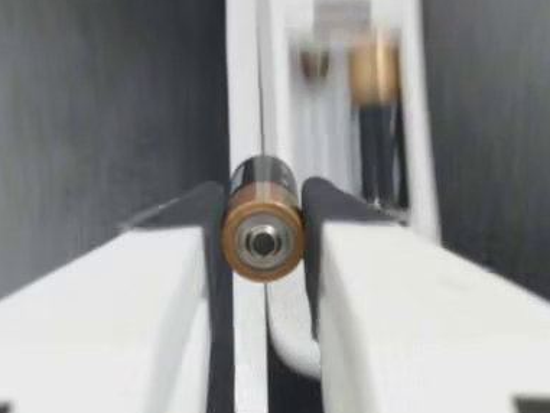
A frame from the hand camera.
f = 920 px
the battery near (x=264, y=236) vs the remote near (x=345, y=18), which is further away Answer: remote
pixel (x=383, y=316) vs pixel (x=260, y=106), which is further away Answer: pixel (x=260, y=106)
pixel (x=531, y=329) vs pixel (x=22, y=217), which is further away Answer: pixel (x=22, y=217)
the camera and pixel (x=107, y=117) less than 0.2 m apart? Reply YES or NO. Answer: NO
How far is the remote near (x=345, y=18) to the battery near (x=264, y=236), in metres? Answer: 0.142
